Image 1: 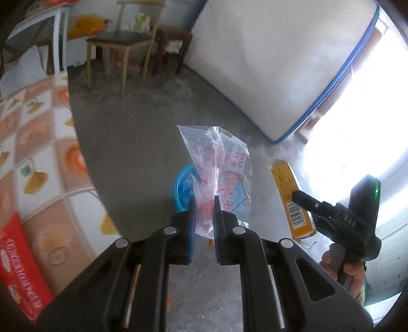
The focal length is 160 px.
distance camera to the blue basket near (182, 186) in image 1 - 0.527 m
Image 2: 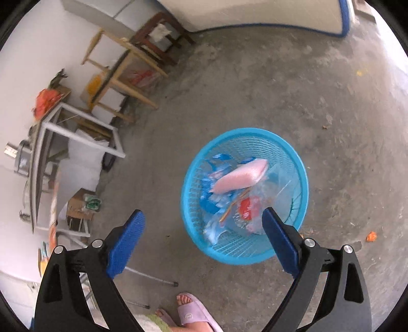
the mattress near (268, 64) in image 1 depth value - 0.981 m
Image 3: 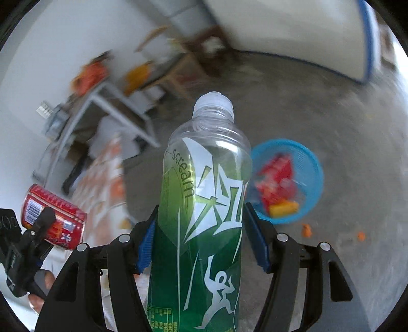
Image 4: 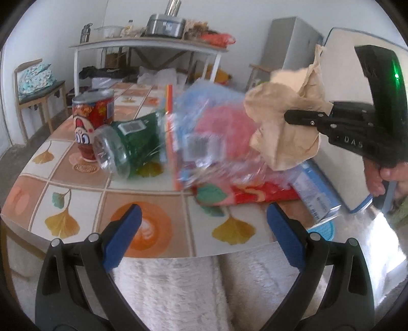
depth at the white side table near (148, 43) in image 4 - 0.798 m
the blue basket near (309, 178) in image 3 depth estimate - 0.355 m
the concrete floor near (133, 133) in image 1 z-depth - 0.808 m
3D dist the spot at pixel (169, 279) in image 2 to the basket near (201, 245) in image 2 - 0.460 m
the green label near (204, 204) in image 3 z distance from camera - 0.082 m
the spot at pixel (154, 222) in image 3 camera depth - 0.094 m
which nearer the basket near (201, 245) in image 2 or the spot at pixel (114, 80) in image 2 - The basket near (201, 245) in image 2
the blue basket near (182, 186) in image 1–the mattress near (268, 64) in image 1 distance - 1.124 m
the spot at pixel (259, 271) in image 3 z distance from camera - 0.472 m
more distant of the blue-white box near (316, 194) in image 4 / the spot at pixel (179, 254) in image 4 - The blue-white box near (316, 194) in image 4
